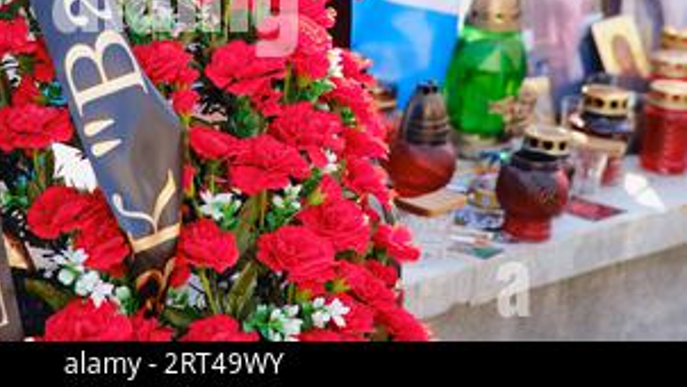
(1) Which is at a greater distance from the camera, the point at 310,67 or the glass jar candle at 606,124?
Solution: the glass jar candle at 606,124
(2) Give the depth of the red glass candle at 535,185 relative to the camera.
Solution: approx. 247cm
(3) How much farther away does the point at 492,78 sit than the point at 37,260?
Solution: approx. 115cm
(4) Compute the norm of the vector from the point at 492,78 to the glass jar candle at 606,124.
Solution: approx. 17cm
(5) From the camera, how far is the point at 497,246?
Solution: approx. 248cm
